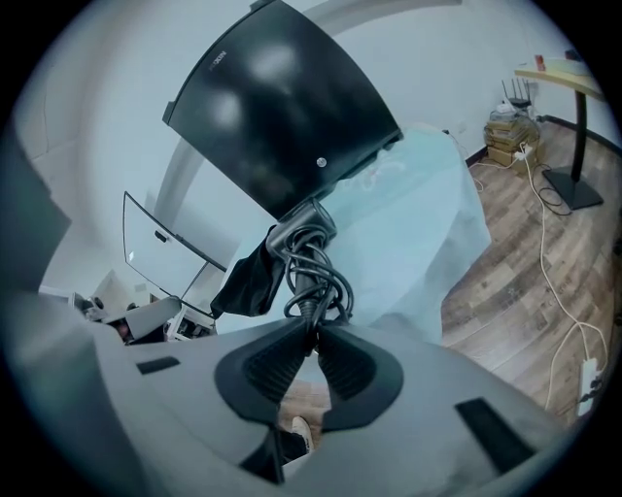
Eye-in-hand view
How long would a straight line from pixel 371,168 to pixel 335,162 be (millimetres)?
84 mm

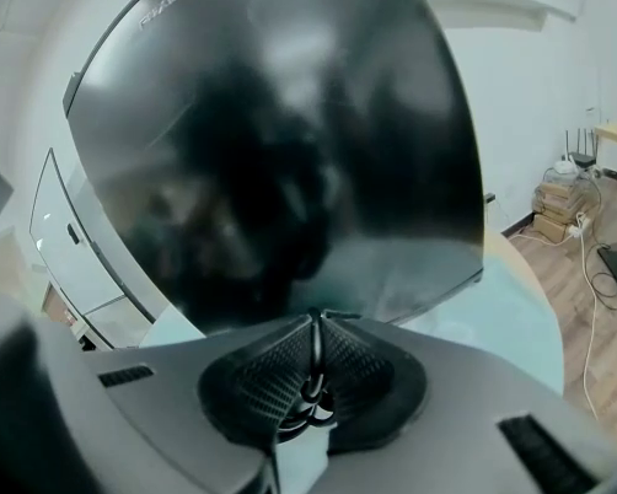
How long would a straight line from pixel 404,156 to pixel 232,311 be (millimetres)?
240 mm

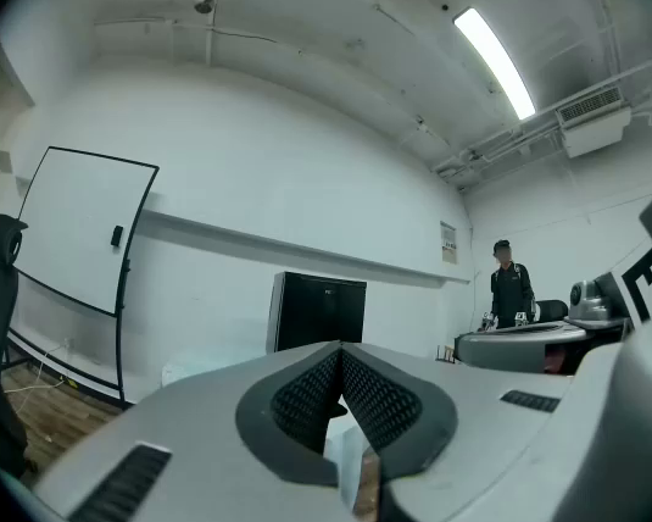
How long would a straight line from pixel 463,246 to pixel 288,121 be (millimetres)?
2828 mm

